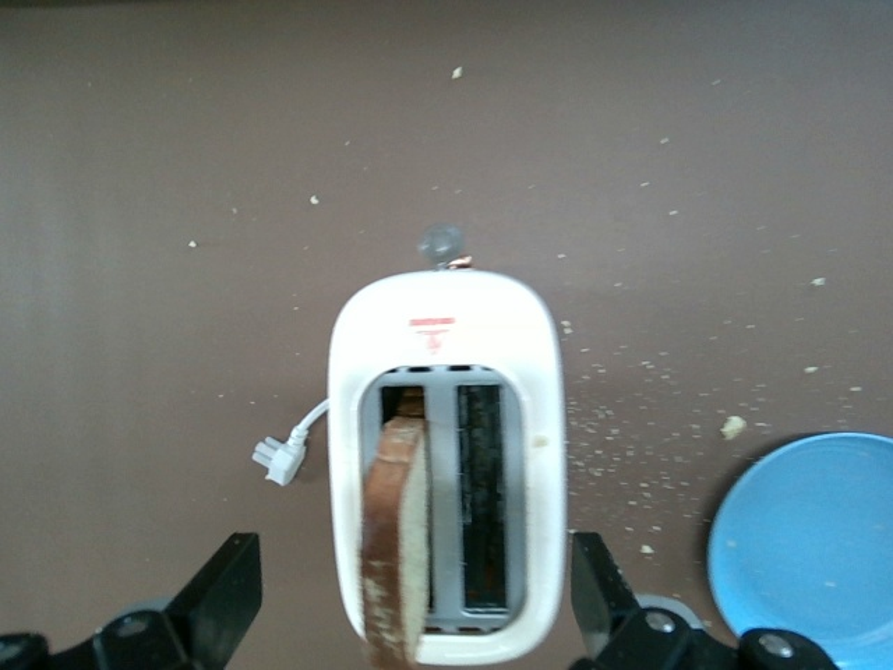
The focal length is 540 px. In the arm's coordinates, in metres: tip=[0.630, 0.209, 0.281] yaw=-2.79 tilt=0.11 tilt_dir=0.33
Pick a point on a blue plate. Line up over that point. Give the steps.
Blue plate: pixel (801, 536)
Where the gripper would land: (458, 433)
Error right in the image ≈ 0.260 m
Error up in the image ≈ -0.123 m
Image right, in the arm's axes = (cos(yaw), sin(yaw)) = (cos(-2.79), sin(-2.79)) = (-0.939, -0.344)
Image up, in the arm's axes = (-sin(yaw), cos(yaw)) = (0.344, -0.939)
Move = error right * image right + error up * image up = 0.260 * (-0.939, -0.344) + (-0.123) * (0.344, -0.939) = (-0.286, 0.026) m
New position = tip + move = (0.630, 0.209) + (-0.286, 0.026) = (0.344, 0.235) m
Distance to move = sqrt((-0.286)^2 + 0.026^2) = 0.287 m
Lined up before moving (within 0.02 m)? 0.287 >= 0.02, so no
